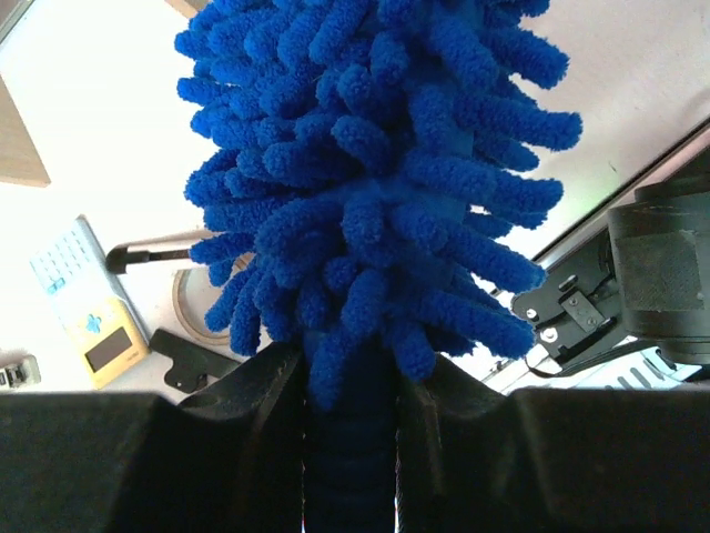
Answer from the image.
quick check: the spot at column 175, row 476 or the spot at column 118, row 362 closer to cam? spot at column 175, row 476
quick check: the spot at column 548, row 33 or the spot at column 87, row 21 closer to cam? spot at column 548, row 33
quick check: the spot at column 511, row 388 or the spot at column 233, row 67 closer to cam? spot at column 233, row 67
